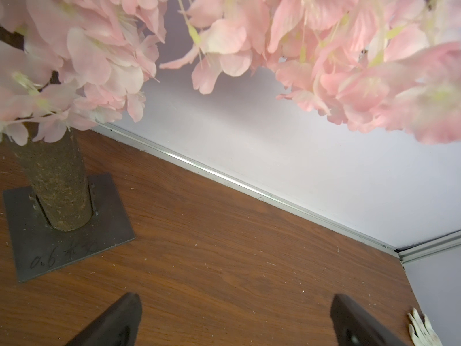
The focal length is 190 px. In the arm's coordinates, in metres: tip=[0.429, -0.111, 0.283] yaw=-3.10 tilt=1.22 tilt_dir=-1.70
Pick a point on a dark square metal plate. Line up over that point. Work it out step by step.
Dark square metal plate: pixel (45, 248)
Spot straight below the gripper: (158, 336)
Gap right in the picture ≈ -0.179 m
Gap up in the picture ≈ 0.090 m
Picture right, in the arm's axes = (cos(yaw), sin(yaw)) = (cos(-3.10), sin(-3.10)) = (-0.999, -0.042)
Picture up, in the arm's axes = (-sin(yaw), cos(yaw)) = (0.042, -0.999)
Move = gap right × picture right + gap up × picture up = -0.179 × (-0.999, -0.042) + 0.090 × (0.042, -0.999) = (0.183, -0.082) m
Goal = tip + move = (0.429, -0.111) + (0.183, -0.082) = (0.612, -0.193) m
Distance to move = √(0.183² + (-0.082)²) = 0.201 m
Lined up before the move (within 0.02 m)? 0.201 ≥ 0.02, so no
